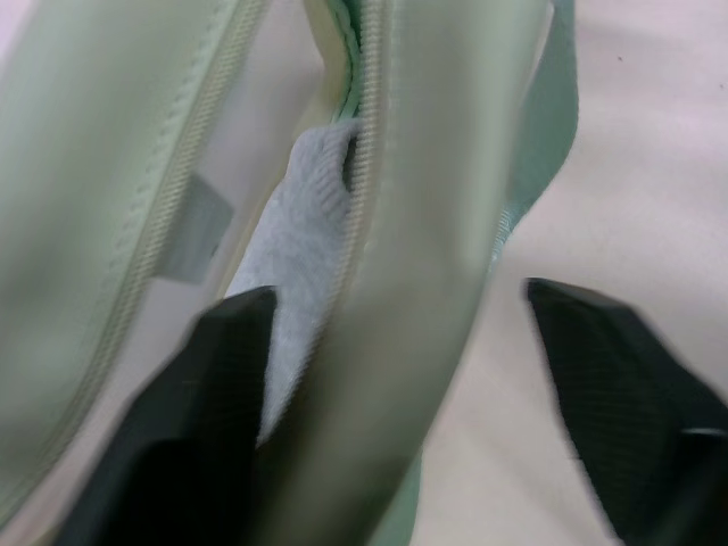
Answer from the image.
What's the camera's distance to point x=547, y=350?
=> 0.091 m.
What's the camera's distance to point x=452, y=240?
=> 0.076 m.
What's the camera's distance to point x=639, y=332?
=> 0.068 m.
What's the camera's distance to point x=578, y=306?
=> 0.080 m.
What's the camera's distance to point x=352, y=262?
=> 0.068 m.
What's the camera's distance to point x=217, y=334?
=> 0.069 m.
